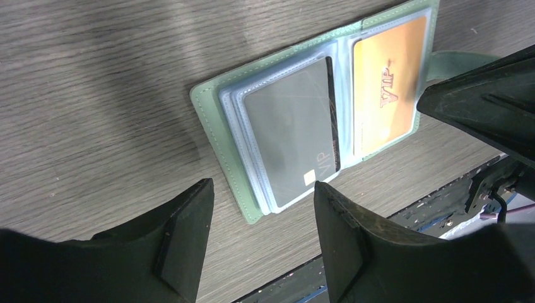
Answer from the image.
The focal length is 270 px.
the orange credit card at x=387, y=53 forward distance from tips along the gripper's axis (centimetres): 7
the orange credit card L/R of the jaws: right
